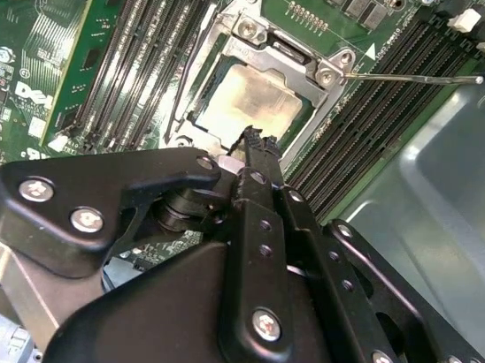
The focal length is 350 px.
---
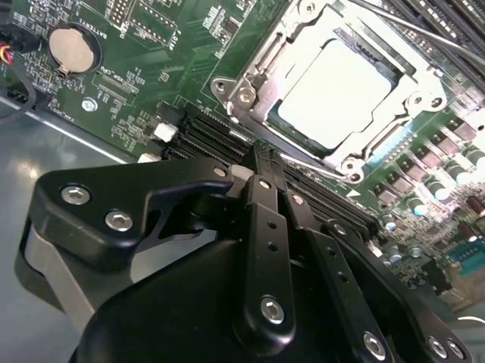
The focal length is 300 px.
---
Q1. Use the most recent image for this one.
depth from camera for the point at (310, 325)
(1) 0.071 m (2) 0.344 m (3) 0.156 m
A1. 1

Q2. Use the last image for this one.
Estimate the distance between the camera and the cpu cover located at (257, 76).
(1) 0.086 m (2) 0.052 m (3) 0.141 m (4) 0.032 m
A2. 3

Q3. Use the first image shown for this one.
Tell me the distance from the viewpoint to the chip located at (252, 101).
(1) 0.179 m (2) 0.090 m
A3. 1

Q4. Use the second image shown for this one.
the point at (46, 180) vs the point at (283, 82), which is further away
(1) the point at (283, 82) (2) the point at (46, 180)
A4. 1

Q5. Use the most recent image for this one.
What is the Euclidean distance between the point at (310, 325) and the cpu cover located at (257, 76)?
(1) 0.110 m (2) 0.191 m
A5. 1

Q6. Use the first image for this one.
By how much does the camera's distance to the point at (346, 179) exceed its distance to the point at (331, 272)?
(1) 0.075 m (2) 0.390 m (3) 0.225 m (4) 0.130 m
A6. 4

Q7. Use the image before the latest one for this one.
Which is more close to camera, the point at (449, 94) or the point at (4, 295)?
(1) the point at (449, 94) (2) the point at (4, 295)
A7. 2

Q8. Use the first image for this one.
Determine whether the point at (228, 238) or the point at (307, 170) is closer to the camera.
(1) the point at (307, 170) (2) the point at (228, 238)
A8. 2

